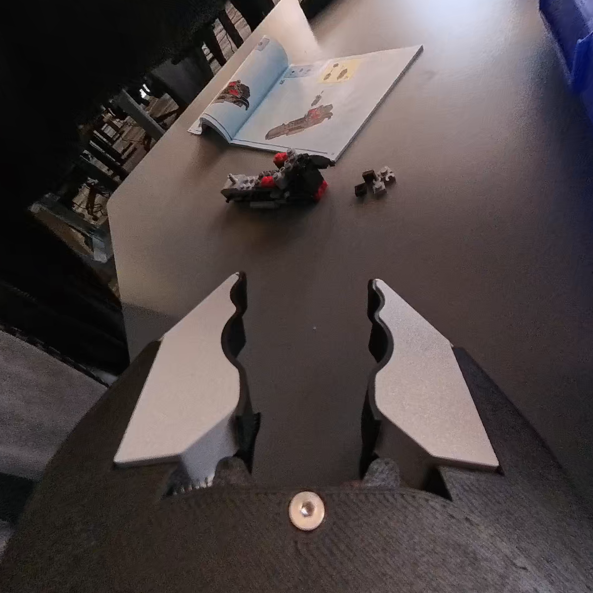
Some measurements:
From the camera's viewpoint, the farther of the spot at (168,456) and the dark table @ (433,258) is the dark table @ (433,258).
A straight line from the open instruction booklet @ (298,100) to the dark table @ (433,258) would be 0.268 meters long.
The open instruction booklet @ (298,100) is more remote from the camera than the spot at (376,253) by 0.148 meters.
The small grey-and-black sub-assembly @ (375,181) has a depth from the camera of 0.212 meters.
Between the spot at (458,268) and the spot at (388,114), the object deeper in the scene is the spot at (388,114).
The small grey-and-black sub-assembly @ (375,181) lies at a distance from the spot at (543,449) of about 0.189 meters.
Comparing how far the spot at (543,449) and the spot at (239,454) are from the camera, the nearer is the spot at (543,449).
